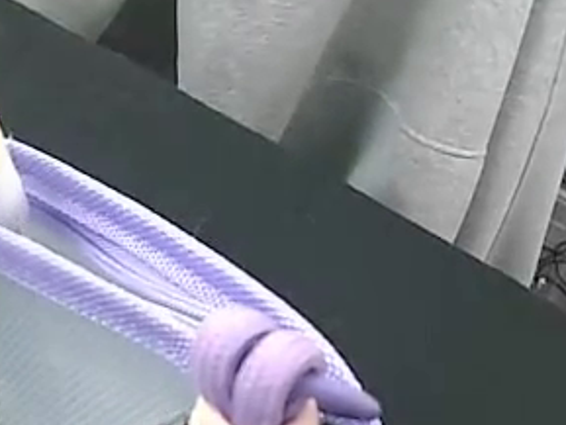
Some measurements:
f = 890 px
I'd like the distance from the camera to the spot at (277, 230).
51.3 cm
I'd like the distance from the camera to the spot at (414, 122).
75.1 cm
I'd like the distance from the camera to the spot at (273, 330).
12.5 cm
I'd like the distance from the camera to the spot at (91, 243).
17.4 cm
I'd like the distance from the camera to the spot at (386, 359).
47.2 cm
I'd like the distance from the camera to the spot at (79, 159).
51.4 cm
